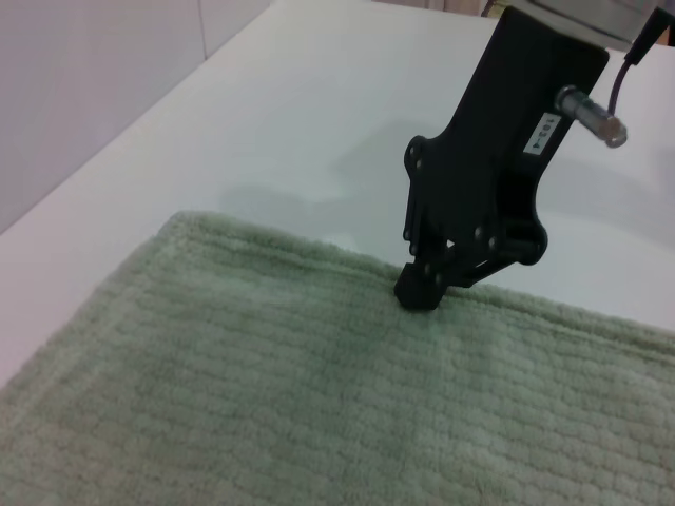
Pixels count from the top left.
- the spot at column 661, row 466 camera range (cm): 26.5
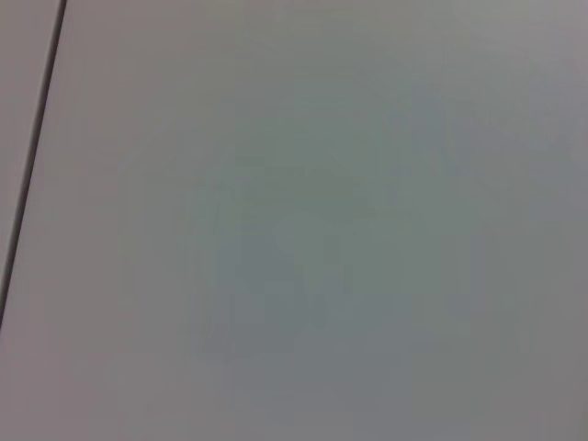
- the spot at column 337, row 134 camera range (cm): 31.8
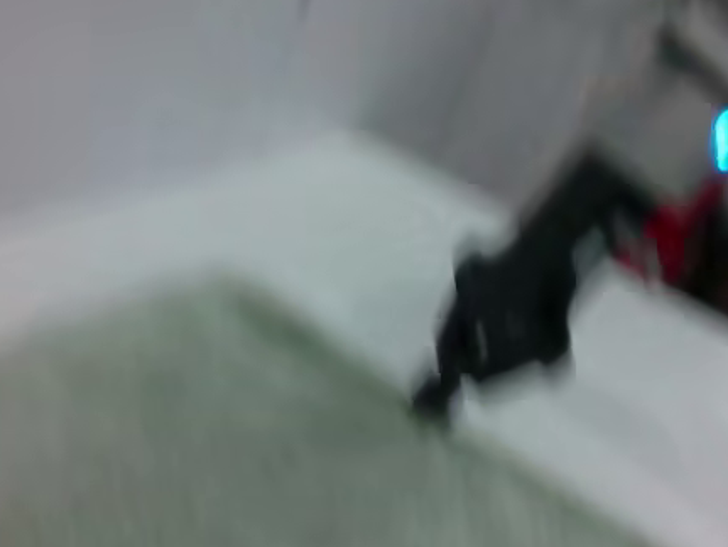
- the spot at column 433, row 384 camera range (cm): 48.1
